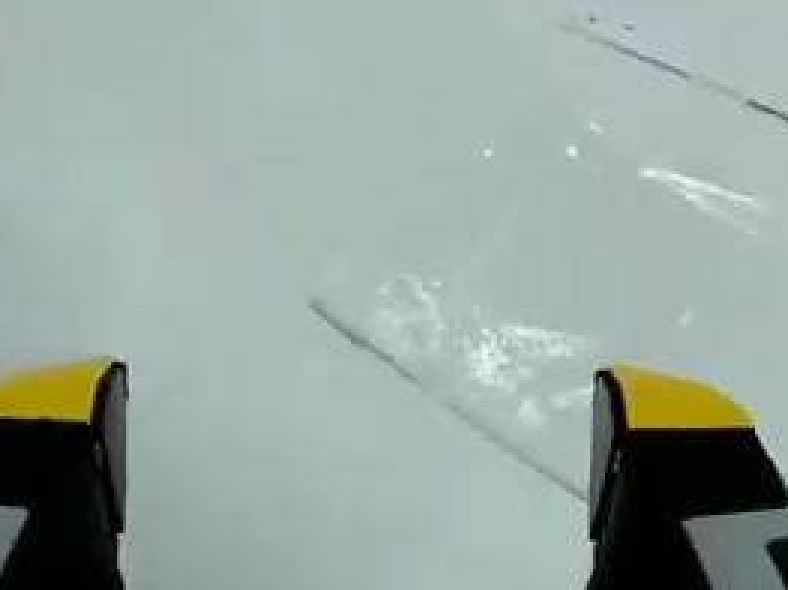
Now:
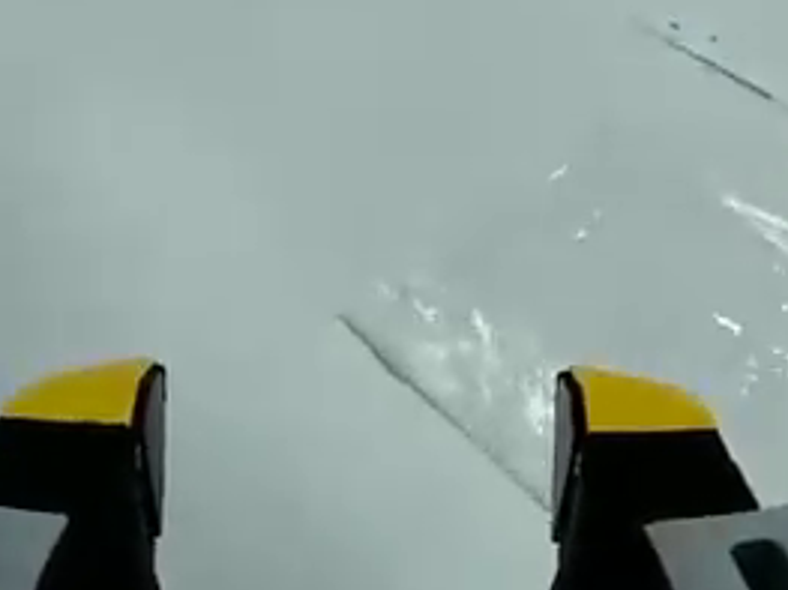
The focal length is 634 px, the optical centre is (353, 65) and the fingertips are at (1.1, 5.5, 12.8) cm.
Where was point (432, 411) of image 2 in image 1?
[392, 372]
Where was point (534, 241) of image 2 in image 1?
[476, 222]
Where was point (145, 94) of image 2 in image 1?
[110, 123]
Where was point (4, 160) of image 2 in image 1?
out of view
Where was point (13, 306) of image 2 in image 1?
out of view
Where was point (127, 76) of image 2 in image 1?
[92, 109]
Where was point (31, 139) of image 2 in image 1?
[9, 171]
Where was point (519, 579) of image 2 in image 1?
[502, 535]
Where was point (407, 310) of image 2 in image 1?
[363, 289]
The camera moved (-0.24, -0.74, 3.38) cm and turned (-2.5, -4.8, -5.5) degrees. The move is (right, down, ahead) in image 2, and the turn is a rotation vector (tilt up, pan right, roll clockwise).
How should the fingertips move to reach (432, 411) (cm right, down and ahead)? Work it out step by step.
In image 1: (392, 372)
Lens distortion: too large to triangulate
Depth by eye ≈ 20.3 cm
Right of the camera ≈ 2.9 cm
Down from the camera ≈ 12.5 cm
Offset = (right, down, depth) − fingertips = (2.9, 12.5, 20.3) − (1.1, 5.5, 12.8) = (1.8, 7.0, 7.5) cm
Between the fingers? no
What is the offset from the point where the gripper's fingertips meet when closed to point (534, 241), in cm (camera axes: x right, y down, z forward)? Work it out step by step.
In image 1: (476, 222)
Lens distortion: too large to triangulate
Depth by eye ≈ 27.6 cm
Right of the camera ≈ 8.4 cm
Down from the camera ≈ 8.1 cm
Offset = (right, down, depth) − fingertips = (8.4, 8.1, 27.6) − (1.1, 5.5, 12.8) = (7.3, 2.6, 14.8) cm
Between the fingers? no
